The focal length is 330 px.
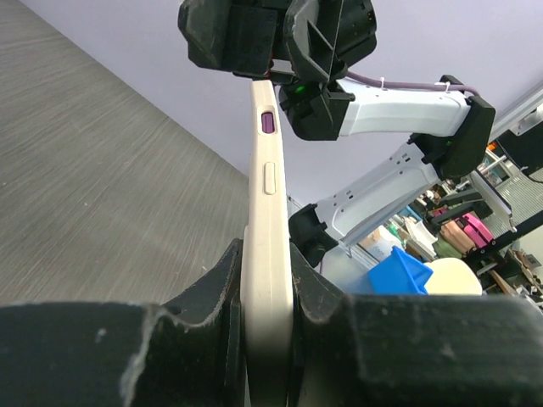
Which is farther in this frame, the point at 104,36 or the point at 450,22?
the point at 104,36

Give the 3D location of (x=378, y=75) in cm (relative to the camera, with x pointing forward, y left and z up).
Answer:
(73.1, -23.5, 28.5)

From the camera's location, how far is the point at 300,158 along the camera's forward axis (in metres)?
0.88

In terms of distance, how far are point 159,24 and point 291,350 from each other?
800 millimetres

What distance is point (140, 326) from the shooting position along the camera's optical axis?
0.107 ft

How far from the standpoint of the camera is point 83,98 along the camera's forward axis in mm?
596

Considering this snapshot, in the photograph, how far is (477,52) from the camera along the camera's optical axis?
698 millimetres

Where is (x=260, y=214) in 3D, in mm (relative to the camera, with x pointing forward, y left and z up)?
(100, 4, -3)

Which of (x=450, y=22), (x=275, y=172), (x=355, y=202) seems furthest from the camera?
(x=450, y=22)

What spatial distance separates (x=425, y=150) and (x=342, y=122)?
0.19 metres

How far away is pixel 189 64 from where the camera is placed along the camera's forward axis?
74.9cm

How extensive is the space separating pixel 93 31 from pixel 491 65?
86.6cm

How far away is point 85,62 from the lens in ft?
2.23

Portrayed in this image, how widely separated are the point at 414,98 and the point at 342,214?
213mm

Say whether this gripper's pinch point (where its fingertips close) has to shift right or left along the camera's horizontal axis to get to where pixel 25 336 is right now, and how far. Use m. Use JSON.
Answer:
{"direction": "left", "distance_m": 0.020}

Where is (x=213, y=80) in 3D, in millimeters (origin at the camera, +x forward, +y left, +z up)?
(766, 136, 287)

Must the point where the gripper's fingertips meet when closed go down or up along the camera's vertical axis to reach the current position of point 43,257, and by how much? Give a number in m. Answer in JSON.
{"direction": "down", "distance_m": 0.040}

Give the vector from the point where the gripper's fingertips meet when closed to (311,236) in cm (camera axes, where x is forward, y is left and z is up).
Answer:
(41.3, -7.0, -3.5)

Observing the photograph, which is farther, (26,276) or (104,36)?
(104,36)

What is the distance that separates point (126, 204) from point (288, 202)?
1.609 ft

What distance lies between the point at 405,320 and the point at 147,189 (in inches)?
22.38

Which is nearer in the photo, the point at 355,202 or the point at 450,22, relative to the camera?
the point at 355,202

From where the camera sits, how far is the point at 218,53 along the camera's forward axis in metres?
0.24

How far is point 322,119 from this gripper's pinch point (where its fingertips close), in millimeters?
256

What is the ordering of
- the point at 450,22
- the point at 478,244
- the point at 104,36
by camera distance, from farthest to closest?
the point at 478,244, the point at 104,36, the point at 450,22

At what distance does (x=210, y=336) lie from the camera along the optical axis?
4.6 cm

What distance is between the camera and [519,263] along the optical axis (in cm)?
396.4
